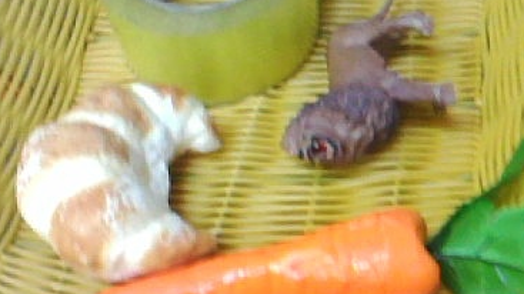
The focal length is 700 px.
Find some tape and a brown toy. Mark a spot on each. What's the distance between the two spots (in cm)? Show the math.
Tape: at (230, 50), depth ≈ 33.3 cm
Brown toy: at (354, 119), depth ≈ 31.3 cm
Difference in the image plane ≈ 6.7 cm
Depth difference = 33.3 − 31.3 = 2.0 cm
Total distance = √(difference in the image plane² + depth difference²) = √(6.7² + 2.0²) = 7.0 cm
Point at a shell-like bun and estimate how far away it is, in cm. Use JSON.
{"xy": [94, 166], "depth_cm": 28.6}
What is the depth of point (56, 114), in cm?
36.7
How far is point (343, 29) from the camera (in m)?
0.35
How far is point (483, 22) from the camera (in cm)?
37.5
